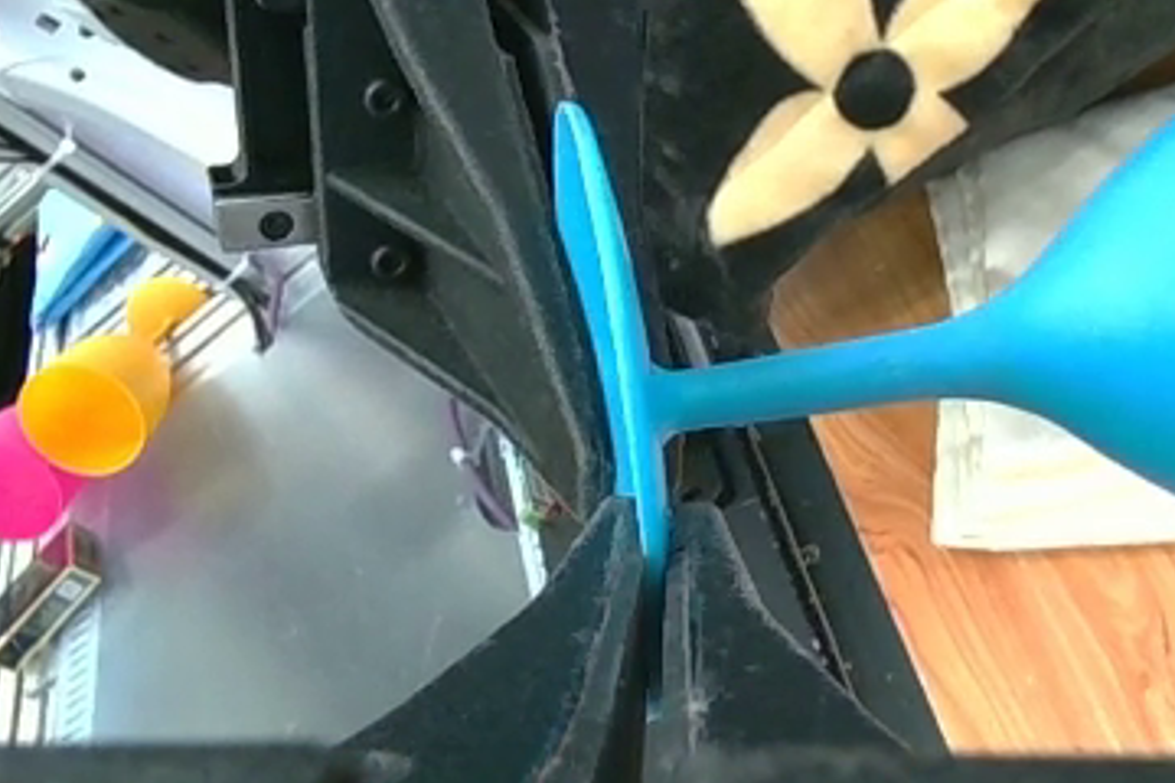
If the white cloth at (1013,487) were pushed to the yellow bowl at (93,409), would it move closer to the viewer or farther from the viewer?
farther
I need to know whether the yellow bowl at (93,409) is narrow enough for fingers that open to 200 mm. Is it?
yes
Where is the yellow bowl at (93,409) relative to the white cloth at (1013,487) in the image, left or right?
left
